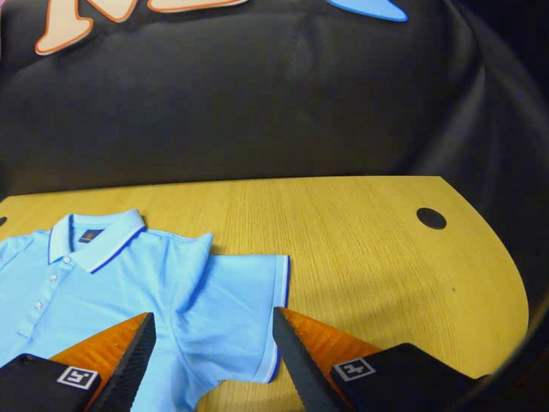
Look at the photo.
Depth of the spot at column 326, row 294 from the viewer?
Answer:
Around 21.9 centimeters.
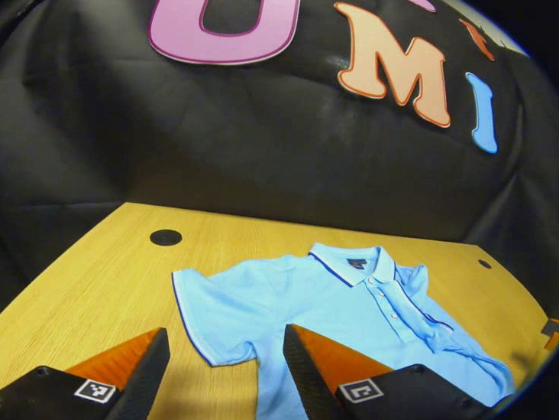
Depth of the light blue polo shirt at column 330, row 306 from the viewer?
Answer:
Around 28.1 centimeters.
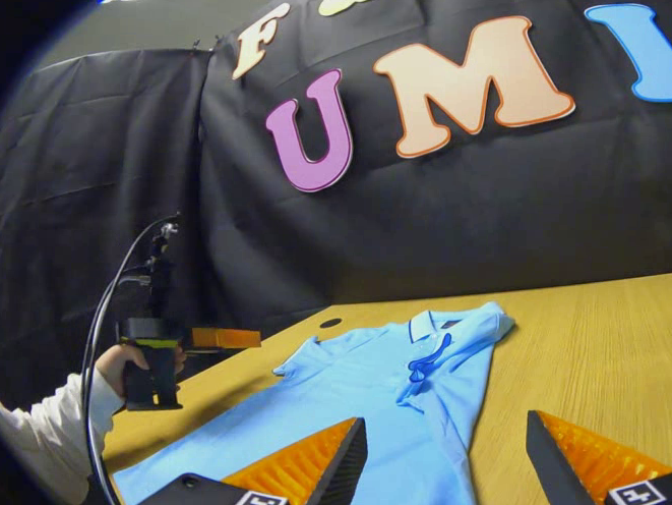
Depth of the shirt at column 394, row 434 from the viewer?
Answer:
Around 25.8 centimeters.
